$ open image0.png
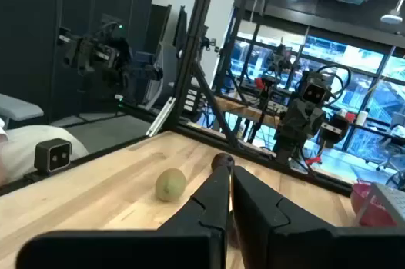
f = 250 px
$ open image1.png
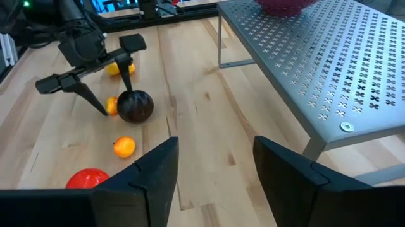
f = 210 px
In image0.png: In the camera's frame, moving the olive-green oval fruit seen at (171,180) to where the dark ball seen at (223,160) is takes 0.10 m right, 0.02 m up and 0.17 m forward.
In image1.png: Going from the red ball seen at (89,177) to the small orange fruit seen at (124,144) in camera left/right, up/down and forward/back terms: 0.02 m right, 0.03 m up and 0.05 m forward.
